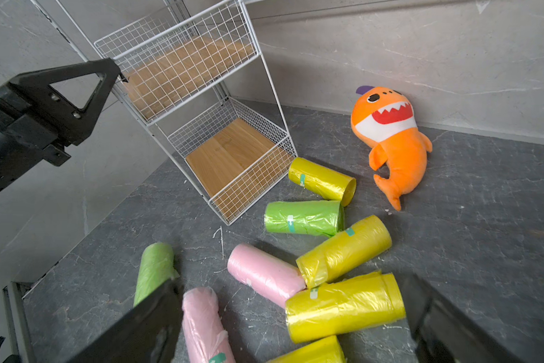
Question: Identify whether the yellow rolls at pixel (345,307) is left or right of the gripper in the image.
Answer: Right, I think.

Question: How far is the yellow rolls at pixel (345,307) in front of your fingers, counting only the gripper's forward direction?
Answer: Around 4.4 inches forward.

Question: In the tool frame, where vertically is the yellow rolls at pixel (345,307) compared with the gripper's line of pointing?
Answer: Move 7.5 inches down.

